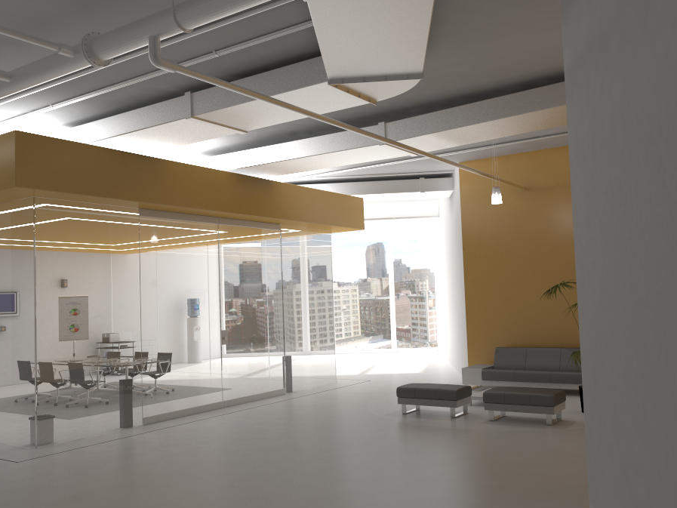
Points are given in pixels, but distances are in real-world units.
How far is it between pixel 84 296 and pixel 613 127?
7.38 m

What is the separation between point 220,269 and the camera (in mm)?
11630

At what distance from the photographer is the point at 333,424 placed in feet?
31.4

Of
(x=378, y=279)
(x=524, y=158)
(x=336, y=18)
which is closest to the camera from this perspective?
(x=336, y=18)

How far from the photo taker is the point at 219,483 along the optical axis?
665 cm

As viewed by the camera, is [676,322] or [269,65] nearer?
[676,322]

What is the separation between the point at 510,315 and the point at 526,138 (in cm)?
345

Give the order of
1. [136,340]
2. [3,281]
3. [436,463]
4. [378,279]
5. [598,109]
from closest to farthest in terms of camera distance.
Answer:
[598,109] < [436,463] < [3,281] < [136,340] < [378,279]

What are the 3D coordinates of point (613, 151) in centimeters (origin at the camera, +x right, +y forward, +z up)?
(187, 457, 70)

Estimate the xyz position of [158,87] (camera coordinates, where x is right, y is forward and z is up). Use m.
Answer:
(-2.24, 8.37, 2.07)

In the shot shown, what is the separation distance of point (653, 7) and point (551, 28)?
129 inches

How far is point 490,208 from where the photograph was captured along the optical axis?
43.8 ft

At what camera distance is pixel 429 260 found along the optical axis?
2174 centimetres

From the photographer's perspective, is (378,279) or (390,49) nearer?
(390,49)

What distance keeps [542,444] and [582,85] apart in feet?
14.6

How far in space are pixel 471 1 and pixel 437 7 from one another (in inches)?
12.6

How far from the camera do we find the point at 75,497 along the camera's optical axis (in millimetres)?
6319

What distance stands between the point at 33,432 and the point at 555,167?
9835 millimetres

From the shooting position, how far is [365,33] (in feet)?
19.3

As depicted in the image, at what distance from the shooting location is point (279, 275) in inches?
510

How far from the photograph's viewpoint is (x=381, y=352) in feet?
70.9

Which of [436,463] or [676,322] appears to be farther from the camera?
[436,463]

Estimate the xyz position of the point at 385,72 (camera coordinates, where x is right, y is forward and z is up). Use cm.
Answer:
(48, 694, 187)
